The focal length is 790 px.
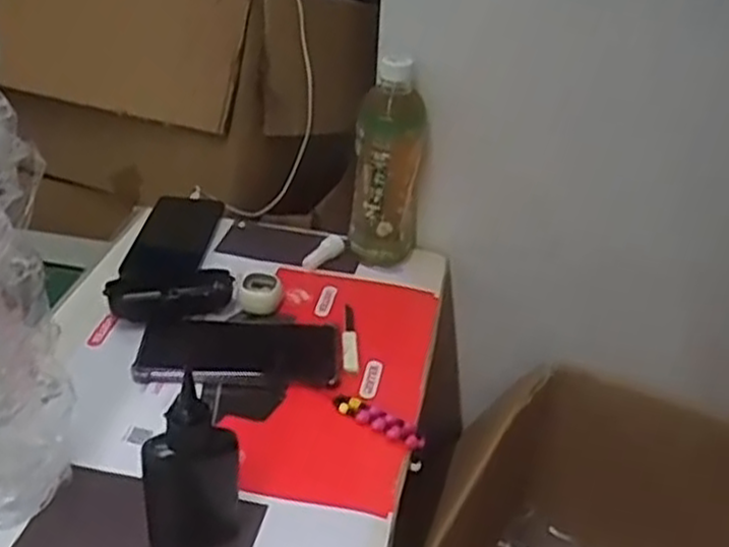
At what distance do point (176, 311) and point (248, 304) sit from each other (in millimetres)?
64

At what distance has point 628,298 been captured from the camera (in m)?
0.90

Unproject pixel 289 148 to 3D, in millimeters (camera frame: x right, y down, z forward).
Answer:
(-96, -159, 1008)

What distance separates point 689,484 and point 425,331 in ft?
1.10

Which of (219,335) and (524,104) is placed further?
(219,335)

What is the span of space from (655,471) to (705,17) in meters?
0.57

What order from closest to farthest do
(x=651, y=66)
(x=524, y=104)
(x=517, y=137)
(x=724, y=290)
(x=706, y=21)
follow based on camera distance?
(x=706, y=21) → (x=651, y=66) → (x=524, y=104) → (x=517, y=137) → (x=724, y=290)

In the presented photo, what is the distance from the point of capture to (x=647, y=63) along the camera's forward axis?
18.33 inches

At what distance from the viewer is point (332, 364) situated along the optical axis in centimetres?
65.7

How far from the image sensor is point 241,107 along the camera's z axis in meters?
0.96

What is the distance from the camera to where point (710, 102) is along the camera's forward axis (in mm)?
517

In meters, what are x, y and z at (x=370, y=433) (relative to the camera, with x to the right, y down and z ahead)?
(0.005, 0.122, 0.603)

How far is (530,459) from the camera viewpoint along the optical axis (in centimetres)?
83.3

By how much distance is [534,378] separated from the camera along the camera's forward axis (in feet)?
2.87

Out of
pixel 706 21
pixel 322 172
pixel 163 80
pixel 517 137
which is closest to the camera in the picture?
pixel 706 21

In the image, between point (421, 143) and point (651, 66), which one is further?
point (421, 143)

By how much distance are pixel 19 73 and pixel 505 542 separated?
0.85 m

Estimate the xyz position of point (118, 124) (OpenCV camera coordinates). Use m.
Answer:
(-0.312, -0.189, 1.001)

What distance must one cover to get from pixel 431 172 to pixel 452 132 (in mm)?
88

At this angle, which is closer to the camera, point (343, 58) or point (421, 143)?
point (421, 143)

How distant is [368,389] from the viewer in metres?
0.65

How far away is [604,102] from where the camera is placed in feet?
1.78

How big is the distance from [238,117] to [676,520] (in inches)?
26.52
